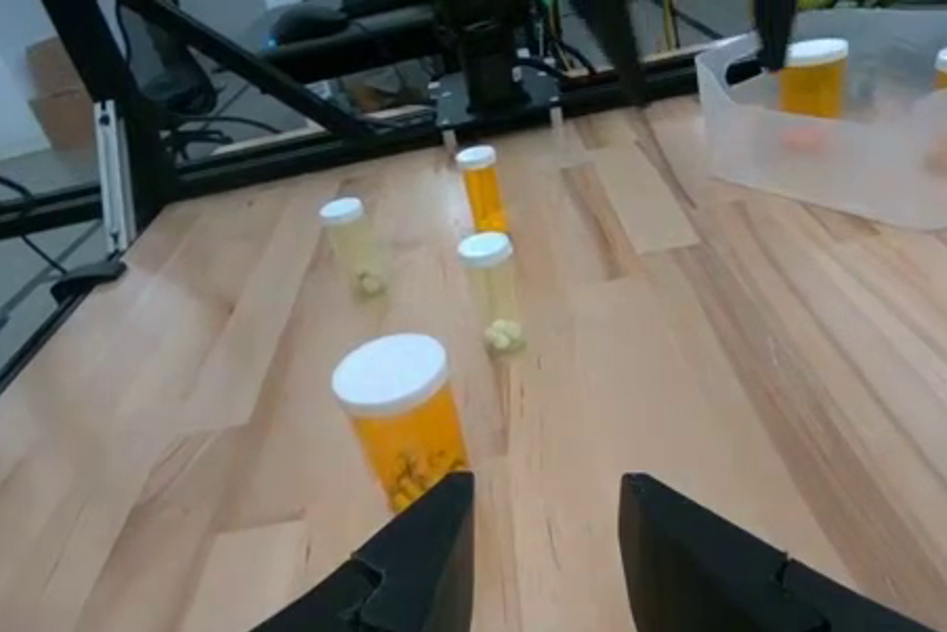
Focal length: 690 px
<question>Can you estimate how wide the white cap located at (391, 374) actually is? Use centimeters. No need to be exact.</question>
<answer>About 4 centimeters</answer>
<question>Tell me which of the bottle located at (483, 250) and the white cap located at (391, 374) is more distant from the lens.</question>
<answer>The bottle</answer>
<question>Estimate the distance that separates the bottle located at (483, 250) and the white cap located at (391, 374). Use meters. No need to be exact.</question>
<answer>About 0.11 meters</answer>
